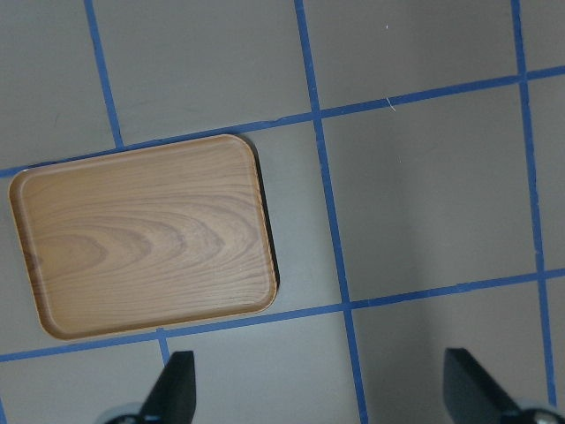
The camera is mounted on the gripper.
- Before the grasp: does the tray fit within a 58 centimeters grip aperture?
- yes
